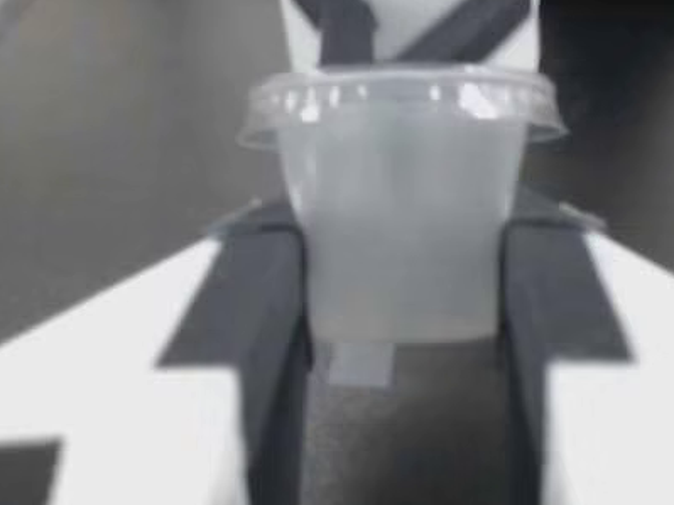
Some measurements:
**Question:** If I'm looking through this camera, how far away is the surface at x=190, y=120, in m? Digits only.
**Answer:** 0.457

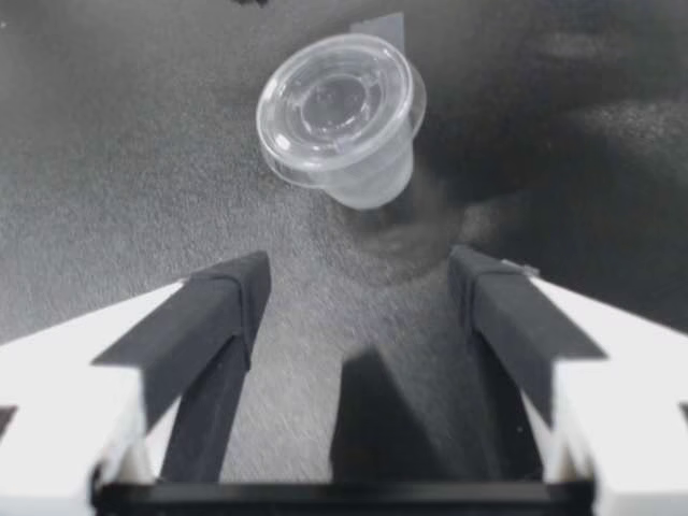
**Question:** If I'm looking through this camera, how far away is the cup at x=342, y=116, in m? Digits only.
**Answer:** 0.148

